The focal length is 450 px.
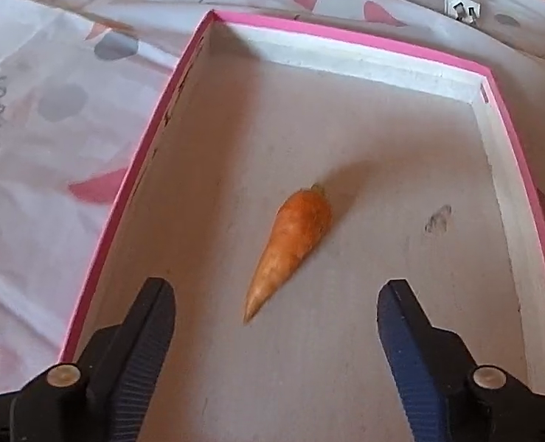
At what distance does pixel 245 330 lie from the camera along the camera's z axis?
0.575 ft

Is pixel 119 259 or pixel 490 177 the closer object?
pixel 119 259

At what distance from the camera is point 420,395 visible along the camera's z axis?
85mm

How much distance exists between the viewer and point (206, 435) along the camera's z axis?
0.150 meters

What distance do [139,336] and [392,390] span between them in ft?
0.376

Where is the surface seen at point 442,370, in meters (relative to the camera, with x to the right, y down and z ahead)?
(0.033, 0.031, 0.083)

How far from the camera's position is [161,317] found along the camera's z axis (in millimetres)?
108

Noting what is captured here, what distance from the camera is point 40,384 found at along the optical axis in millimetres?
73

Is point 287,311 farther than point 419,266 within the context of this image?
No

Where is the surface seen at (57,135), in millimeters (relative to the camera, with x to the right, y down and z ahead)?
(-117, -44, 223)

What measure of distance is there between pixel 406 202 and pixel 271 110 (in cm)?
9.0

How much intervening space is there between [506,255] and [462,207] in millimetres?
35

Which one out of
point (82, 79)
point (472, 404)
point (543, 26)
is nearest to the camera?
point (472, 404)

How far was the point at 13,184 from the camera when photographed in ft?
0.658

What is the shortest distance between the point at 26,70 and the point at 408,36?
0.886ft

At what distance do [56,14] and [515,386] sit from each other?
1.145 feet

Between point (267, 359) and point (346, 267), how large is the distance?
5.5 centimetres

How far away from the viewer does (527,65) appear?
306 mm

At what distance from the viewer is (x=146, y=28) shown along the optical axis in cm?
28.5

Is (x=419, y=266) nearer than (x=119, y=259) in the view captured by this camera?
No

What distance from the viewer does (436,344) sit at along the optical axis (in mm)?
91

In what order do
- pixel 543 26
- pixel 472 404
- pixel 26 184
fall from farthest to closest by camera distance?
1. pixel 543 26
2. pixel 26 184
3. pixel 472 404

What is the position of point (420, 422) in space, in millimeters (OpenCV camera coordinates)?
(30, 42, 82)
